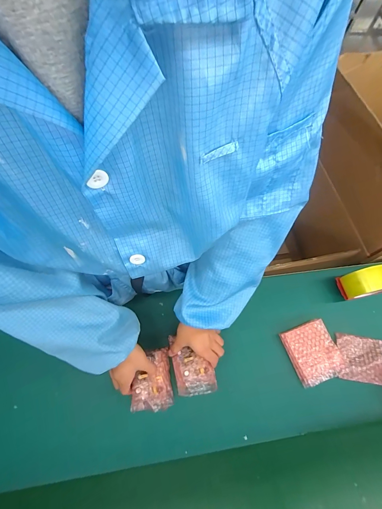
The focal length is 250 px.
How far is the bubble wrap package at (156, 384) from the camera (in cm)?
53.1
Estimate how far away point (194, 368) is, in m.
0.52
